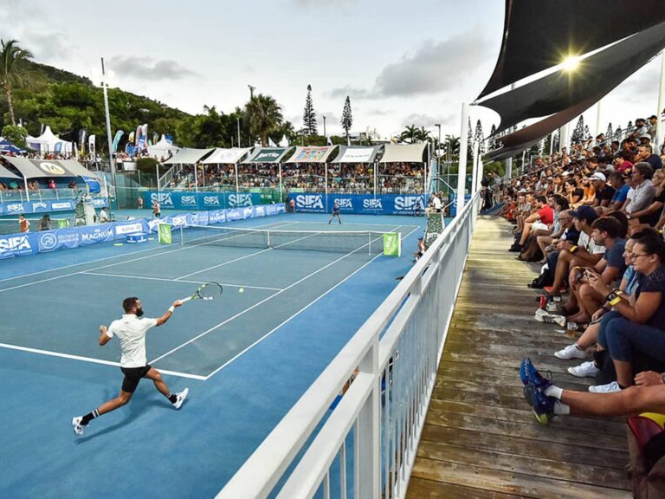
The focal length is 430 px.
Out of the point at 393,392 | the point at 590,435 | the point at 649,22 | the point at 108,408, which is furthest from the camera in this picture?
the point at 108,408

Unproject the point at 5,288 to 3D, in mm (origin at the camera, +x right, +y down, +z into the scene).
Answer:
(-10834, 1288, 15459)

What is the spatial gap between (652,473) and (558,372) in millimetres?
1791

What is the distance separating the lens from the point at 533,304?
5.99m

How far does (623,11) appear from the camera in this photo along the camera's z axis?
3.90 metres

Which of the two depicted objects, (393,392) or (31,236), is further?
(31,236)

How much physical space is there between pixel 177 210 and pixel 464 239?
39744 mm

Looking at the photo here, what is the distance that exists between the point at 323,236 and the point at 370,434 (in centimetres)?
2320

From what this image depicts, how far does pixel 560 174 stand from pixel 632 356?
45.1ft

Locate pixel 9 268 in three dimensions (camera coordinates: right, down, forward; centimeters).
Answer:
(-1283, 75, 1854)

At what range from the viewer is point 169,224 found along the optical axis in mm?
24393

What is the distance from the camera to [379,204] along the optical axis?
3773 cm

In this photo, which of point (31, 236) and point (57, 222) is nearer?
point (31, 236)

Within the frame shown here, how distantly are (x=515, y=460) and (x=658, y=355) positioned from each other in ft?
4.79

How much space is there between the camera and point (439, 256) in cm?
386

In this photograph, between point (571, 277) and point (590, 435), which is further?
point (571, 277)

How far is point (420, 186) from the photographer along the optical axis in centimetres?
3717

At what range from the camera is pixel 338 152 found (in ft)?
153

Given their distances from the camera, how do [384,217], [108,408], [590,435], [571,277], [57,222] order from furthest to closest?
[384,217] > [57,222] > [108,408] > [571,277] > [590,435]

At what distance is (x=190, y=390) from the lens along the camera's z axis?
789cm

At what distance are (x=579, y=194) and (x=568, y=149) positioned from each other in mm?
17216

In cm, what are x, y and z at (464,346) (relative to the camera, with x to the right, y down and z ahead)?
(152, 112, 475)

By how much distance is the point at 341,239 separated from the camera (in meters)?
23.9
